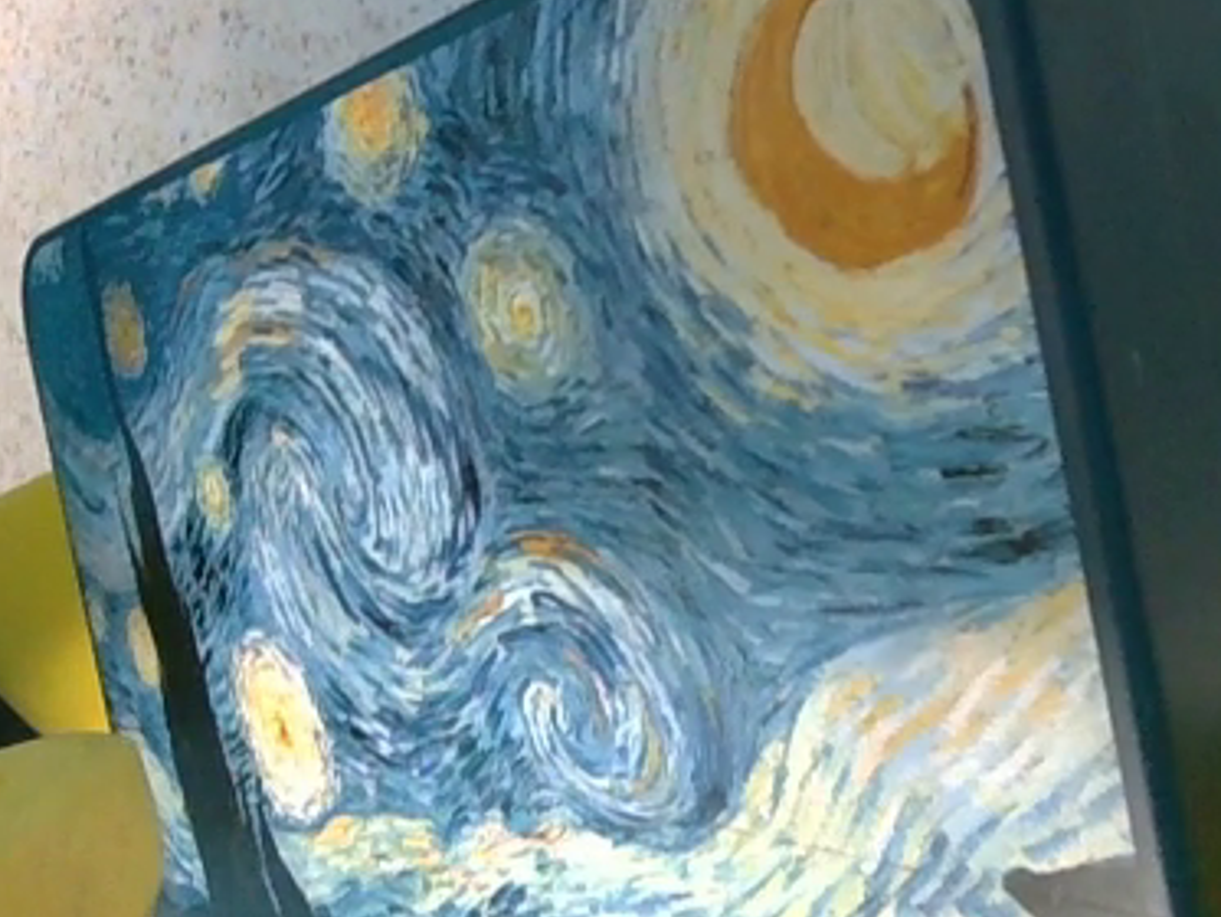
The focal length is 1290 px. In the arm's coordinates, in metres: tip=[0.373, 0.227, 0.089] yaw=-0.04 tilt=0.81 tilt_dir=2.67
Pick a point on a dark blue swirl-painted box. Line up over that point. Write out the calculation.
Dark blue swirl-painted box: at (767, 479)
Going straight down, the gripper lands at: (763, 786)
Gap right in the picture ~ 0.001 m
Gap up in the picture ~ 0.024 m
Picture right, in the arm's axes = (cos(yaw), sin(yaw)) = (cos(-0.04), sin(-0.04)) = (0.999, -0.040)
Picture up, in the arm's axes = (-sin(yaw), cos(yaw)) = (0.040, 0.999)
Move = gap right * picture right + gap up * picture up = 0.001 * (0.999, -0.040) + 0.024 * (0.040, 0.999) = (0.002, 0.024) m
Goal = tip + move = (0.373, 0.227) + (0.002, 0.024) = (0.375, 0.251) m
Length of the move = sqrt(0.002**2 + 0.024**2) = 0.024 m
Lined up before moving (within 0.02 m)? 0.024 >= 0.02, so no
